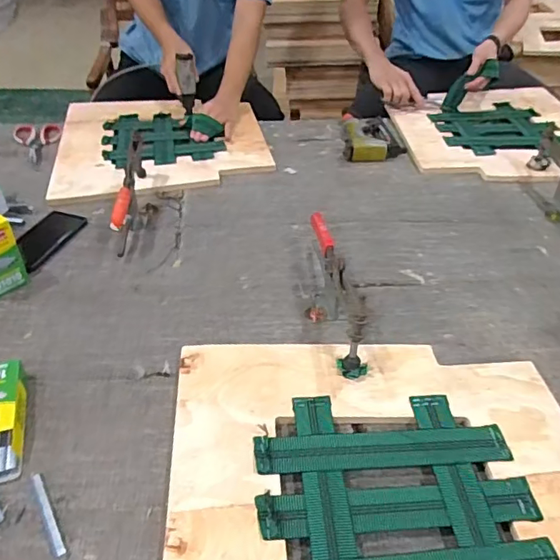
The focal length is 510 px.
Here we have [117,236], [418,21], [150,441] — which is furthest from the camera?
[418,21]

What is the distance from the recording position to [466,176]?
3.655ft

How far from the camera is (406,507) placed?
54.3 cm

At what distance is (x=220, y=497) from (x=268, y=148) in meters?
0.838

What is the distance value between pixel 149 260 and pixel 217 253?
0.379 ft

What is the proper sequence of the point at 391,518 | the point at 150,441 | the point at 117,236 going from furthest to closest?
the point at 117,236
the point at 150,441
the point at 391,518

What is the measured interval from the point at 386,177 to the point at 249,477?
749 millimetres

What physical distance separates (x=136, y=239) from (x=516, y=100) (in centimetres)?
108.5

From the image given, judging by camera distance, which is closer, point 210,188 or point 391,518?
point 391,518

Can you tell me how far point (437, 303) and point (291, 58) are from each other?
1.597 metres

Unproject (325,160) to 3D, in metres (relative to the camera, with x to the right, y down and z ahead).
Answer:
(0.102, -0.268, 1.151)

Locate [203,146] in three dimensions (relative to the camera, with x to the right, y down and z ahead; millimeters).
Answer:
(-174, -305, 1174)

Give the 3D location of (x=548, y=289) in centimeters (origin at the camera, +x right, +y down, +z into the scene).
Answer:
(43.8, 1.6, 83.8)

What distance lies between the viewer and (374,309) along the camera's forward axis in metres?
0.795

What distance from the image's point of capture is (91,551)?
514mm

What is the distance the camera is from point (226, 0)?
4.584 feet

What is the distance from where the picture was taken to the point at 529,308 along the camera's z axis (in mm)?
800

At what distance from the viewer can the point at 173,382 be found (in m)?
0.669

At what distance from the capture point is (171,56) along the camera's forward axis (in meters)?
1.279

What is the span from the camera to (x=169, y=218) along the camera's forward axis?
975 millimetres

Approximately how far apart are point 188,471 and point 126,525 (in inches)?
3.18

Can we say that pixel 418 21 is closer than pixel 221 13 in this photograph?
No

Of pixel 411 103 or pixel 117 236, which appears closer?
pixel 117 236
